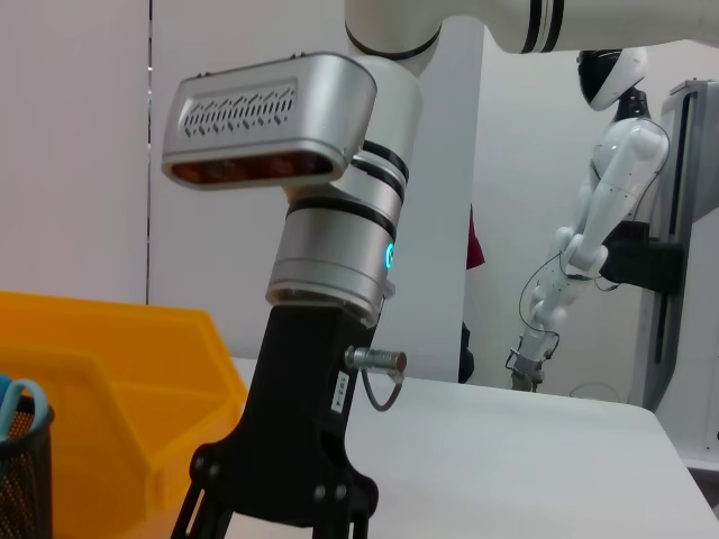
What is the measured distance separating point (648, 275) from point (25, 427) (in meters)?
1.854

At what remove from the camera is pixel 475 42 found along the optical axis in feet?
2.577

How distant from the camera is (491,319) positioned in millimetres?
2349

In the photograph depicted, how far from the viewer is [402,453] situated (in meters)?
0.568

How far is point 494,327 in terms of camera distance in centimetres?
234.2

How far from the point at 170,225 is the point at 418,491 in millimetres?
506

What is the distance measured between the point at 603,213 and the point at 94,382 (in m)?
1.661

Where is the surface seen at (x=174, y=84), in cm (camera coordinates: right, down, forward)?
(-21.7, -23.0, 84.5)

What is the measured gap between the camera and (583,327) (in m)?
2.175

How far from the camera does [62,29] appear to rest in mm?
683

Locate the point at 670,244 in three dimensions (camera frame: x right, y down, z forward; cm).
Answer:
(86.6, -7.7, 188.3)

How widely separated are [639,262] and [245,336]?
141.3 cm

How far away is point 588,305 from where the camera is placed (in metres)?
2.170

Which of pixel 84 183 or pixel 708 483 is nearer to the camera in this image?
pixel 84 183

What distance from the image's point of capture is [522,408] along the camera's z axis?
697 millimetres

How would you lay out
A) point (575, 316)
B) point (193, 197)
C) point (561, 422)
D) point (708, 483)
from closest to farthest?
1. point (561, 422)
2. point (193, 197)
3. point (708, 483)
4. point (575, 316)

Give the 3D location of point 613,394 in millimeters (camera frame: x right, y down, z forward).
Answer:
(825, 386, 2175)

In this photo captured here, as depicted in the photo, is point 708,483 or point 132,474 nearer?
point 132,474

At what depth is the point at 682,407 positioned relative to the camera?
1876 millimetres

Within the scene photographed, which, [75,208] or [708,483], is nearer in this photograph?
[75,208]

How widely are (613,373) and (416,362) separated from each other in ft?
5.101

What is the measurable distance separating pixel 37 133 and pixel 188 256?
0.251 m

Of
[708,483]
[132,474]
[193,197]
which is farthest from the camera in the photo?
[708,483]
